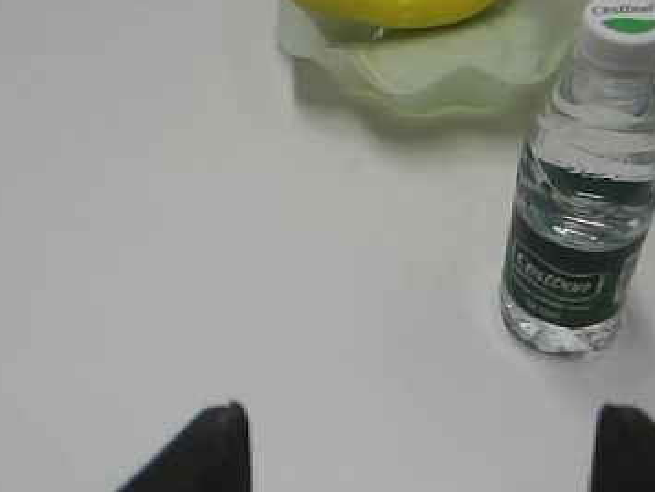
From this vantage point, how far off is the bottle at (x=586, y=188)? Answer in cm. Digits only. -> 33.4
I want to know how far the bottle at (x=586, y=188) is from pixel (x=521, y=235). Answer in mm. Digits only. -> 46
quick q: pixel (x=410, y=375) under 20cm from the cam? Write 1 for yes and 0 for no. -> 0
